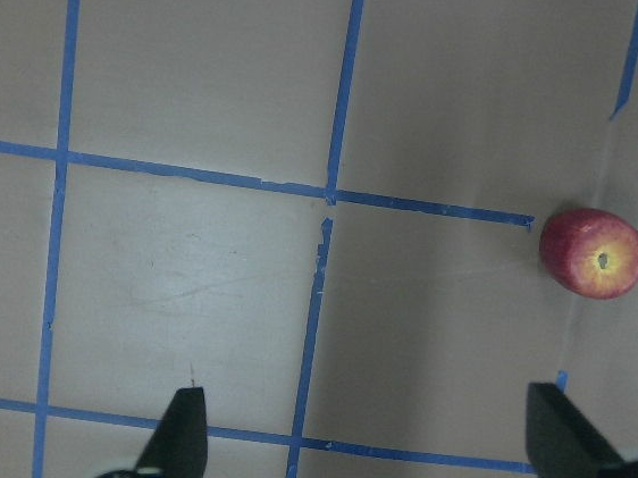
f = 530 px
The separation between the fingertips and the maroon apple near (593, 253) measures 12.8 inches.
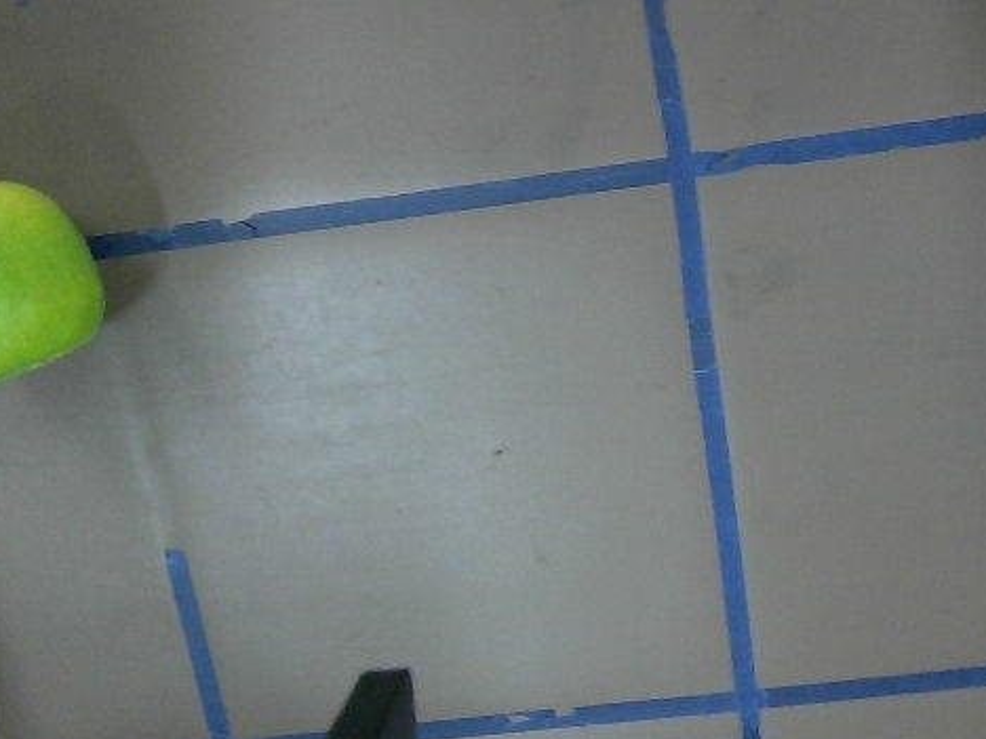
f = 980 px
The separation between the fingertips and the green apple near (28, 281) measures 12.3 inches.
